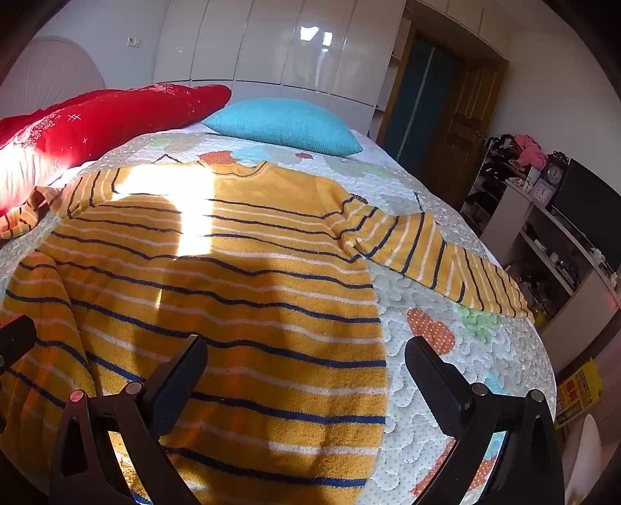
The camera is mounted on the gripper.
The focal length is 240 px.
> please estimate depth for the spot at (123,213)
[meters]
0.239
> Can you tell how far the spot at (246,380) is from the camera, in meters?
0.128
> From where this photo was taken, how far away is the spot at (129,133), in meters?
0.458
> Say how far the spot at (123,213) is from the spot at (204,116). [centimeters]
88.0
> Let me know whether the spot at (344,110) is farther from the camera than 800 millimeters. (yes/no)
yes
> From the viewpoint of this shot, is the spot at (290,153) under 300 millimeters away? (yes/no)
no
